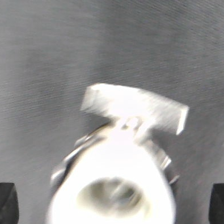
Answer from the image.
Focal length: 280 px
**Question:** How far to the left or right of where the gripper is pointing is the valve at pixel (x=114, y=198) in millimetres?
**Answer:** Right by 1 millimetre

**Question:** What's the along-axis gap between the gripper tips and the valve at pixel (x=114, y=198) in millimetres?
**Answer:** About 53 millimetres

